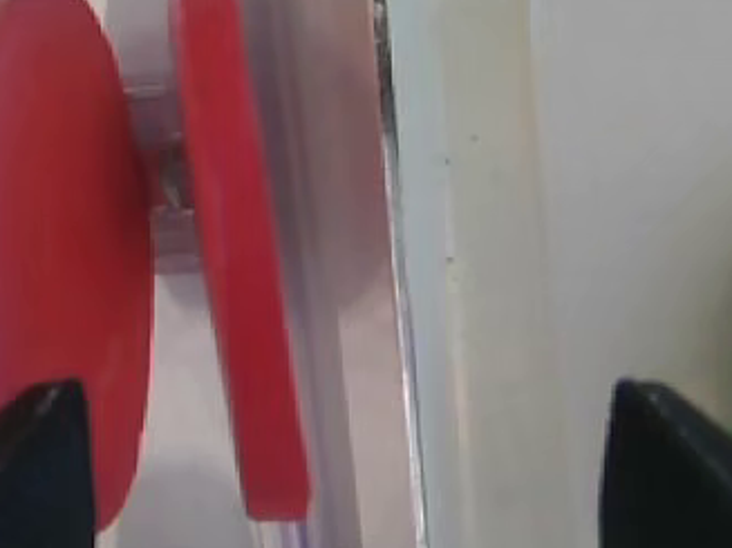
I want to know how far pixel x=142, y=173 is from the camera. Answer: Pixel x=142, y=173 sits 19.9 cm from the camera.
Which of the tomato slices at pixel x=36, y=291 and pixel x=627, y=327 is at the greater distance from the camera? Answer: Of the tomato slices at pixel x=36, y=291 and pixel x=627, y=327, the one sitting further away is pixel x=627, y=327.
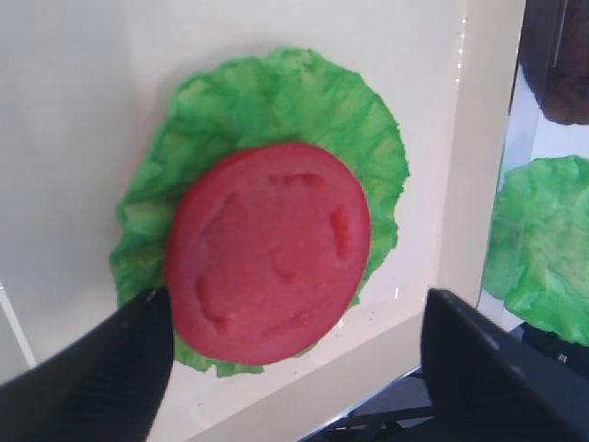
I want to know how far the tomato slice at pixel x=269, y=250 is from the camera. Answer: The tomato slice at pixel x=269, y=250 sits 15.5 cm from the camera.
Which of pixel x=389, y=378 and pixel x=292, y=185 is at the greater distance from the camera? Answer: Of pixel x=389, y=378 and pixel x=292, y=185, the one sitting further away is pixel x=389, y=378.
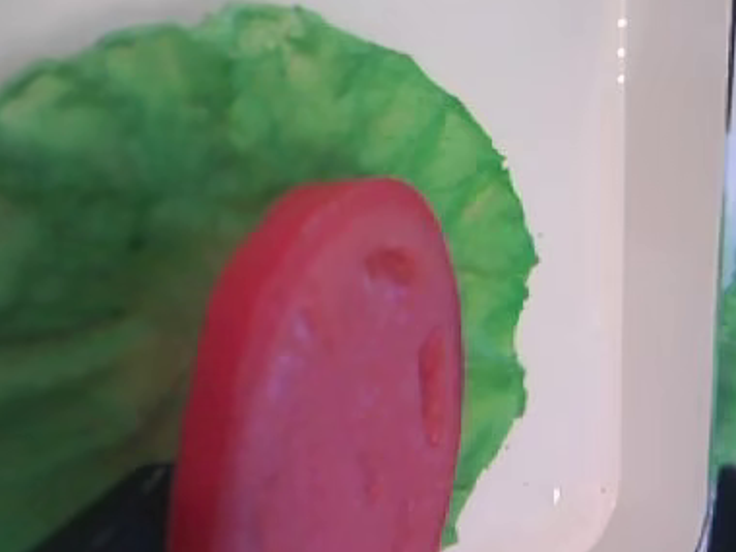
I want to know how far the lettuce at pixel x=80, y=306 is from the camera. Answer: The lettuce at pixel x=80, y=306 sits 13.9 cm from the camera.
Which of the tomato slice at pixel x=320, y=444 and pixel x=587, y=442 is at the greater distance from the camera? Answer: Of the tomato slice at pixel x=320, y=444 and pixel x=587, y=442, the one sitting further away is pixel x=587, y=442.
